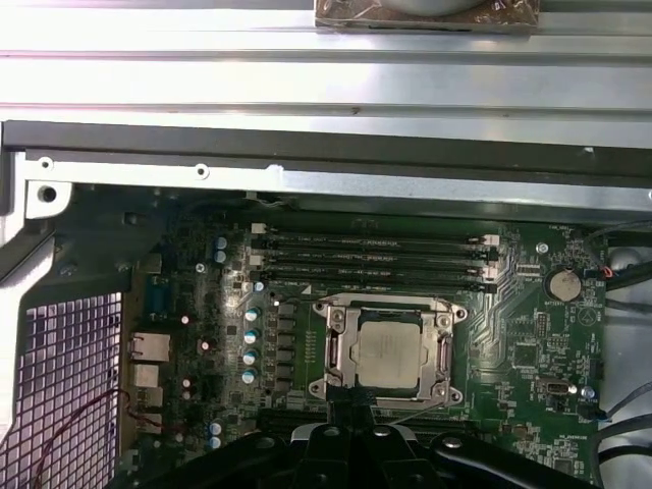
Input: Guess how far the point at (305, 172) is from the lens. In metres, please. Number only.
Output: 0.124
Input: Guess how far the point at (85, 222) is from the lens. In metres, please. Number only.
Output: 0.158
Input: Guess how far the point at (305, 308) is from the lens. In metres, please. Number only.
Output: 0.274
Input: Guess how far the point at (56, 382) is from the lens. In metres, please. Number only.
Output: 0.186
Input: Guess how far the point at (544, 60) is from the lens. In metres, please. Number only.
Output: 0.291
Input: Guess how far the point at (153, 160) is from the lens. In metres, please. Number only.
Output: 0.126
